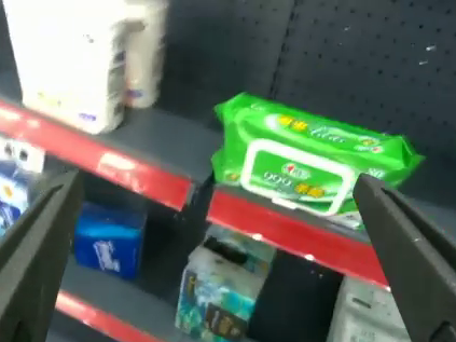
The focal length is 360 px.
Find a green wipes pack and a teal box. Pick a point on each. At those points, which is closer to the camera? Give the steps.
Green wipes pack: pixel (294, 155), depth ≈ 37.7 cm
Teal box: pixel (220, 286), depth ≈ 58.8 cm
Depths: 37.7 < 58.8
Closer to the camera: green wipes pack
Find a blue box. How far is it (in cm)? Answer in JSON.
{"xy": [110, 230], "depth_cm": 72.6}
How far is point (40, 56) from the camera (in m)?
0.464
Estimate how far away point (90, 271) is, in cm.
80.5
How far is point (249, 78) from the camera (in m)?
0.657
